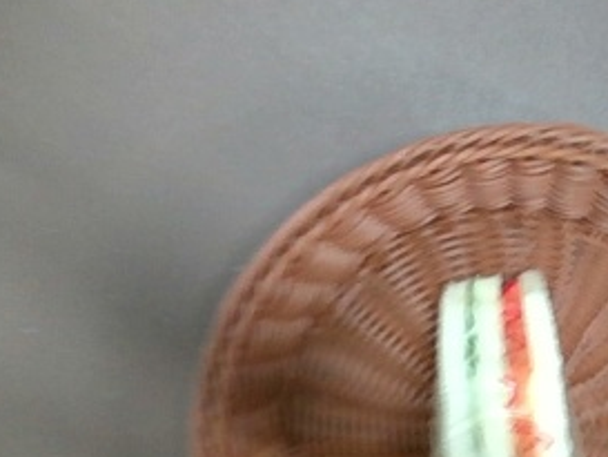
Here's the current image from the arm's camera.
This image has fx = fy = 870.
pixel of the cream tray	can't see any cream tray
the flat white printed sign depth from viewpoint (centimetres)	not visible
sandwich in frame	yes
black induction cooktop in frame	no
